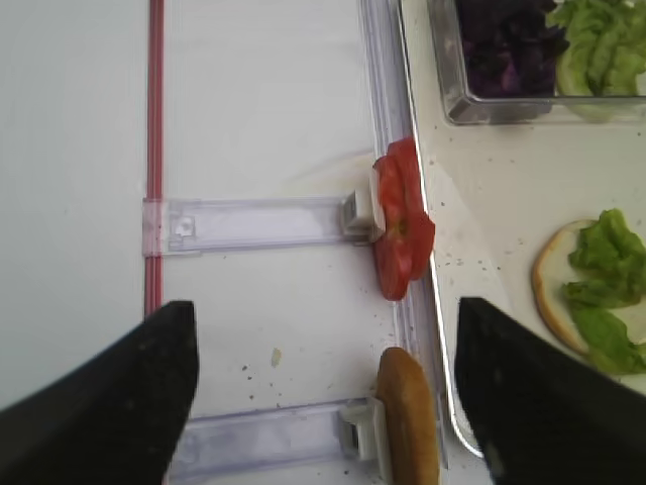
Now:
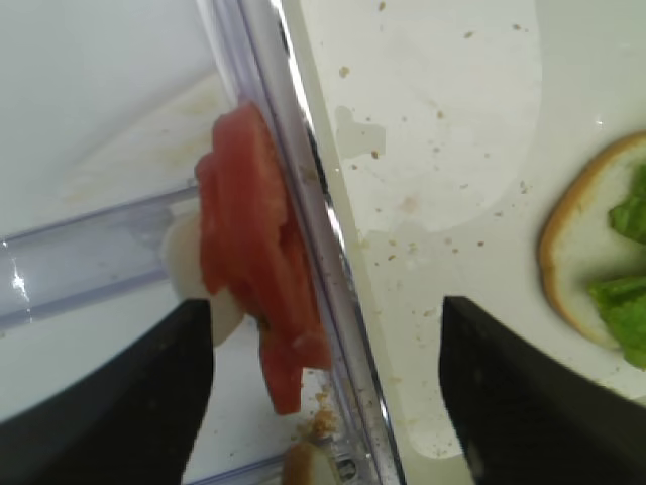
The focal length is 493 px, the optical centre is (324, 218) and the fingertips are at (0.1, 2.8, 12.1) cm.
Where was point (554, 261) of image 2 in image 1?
[541, 277]
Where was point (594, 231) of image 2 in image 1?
[560, 264]
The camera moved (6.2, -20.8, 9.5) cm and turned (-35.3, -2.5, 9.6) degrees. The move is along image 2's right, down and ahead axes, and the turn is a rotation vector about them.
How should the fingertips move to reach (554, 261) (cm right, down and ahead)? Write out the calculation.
In image 1: (541, 277)
Lens distortion: small
Corrected for the turn = (541, 277) rotated by (35.3, 2.5, -9.6) degrees = (584, -101)
Disparity in y = -101 - 261 = -362 px
Pixels from centre = -101 - 218 = -319 px
Depth = (focal length * move down - pixels from centre * move ahead) / disparity = (493 * (-20.8) - (-319) * 9.5) / (-362) = (-10254.4 - (-3030.5)) / (-362) = -7223.9 / (-362) = 20.0 cm
Right of the camera = (x - centre x) * depth / focal length = (554 - 324) * 20.0 / 493 = 9.3 cm
Down from the camera = (y - centre y) * depth / focal length = (261 - 218) * 20.0 / 493 = 1.7 cm
From the fingertips = (right, down, depth) - fingertips = (9.3, 1.7, 20.0) - (0.1, 2.8, 12.1) = (9.2, -1.1, 7.9) cm
Between the fingers? no
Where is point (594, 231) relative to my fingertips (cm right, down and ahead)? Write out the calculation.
In image 1: (560, 264)
Lens distortion: small
Corrected for the turn = (560, 264) rotated by (35.3, 2.5, -9.6) degrees = (610, -124)
Disparity in y = -124 - 231 = -355 px
Pixels from centre = -124 - 218 = -342 px
Depth = (focal length * move down - pixels from centre * move ahead) / disparity = (493 * (-20.8) - (-342) * 9.5) / (-355) = (-10254.4 - (-3249)) / (-355) = -7005.4 / (-355) = 19.7 cm
Right of the camera = (x - centre x) * depth / focal length = (594 - 324) * 19.7 / 493 = 10.8 cm
Down from the camera = (y - centre y) * depth / focal length = (231 - 218) * 19.7 / 493 = 0.5 cm
From the fingertips = (right, down, depth) - fingertips = (10.8, 0.5, 19.7) - (0.1, 2.8, 12.1) = (10.7, -2.3, 7.6) cm
Between the fingers? no
